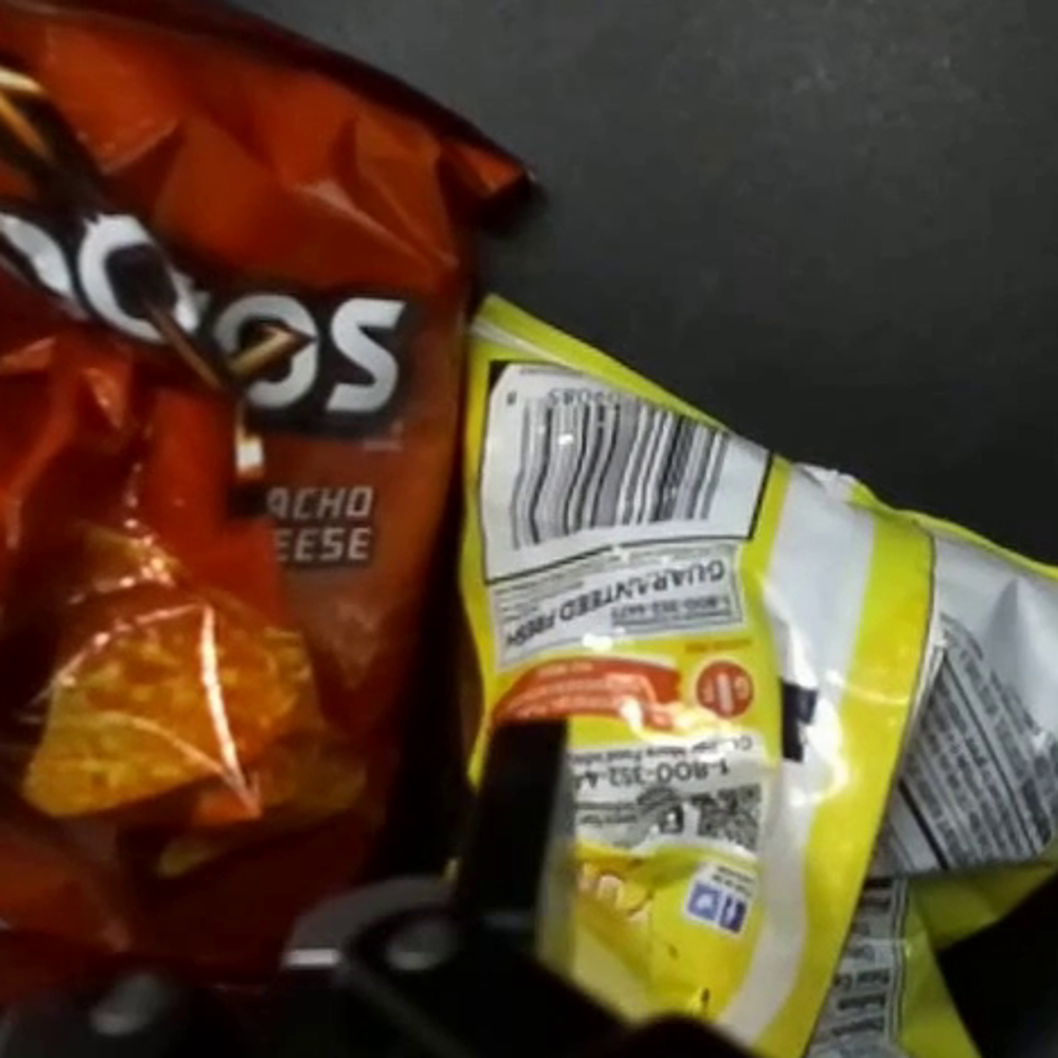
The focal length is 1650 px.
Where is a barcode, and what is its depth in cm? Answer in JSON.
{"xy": [616, 470], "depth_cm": 23.2}
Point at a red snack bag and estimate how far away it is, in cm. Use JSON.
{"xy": [116, 210], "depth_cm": 19.2}
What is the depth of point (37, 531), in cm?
20.3
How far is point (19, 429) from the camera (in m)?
0.208
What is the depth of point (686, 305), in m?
0.259
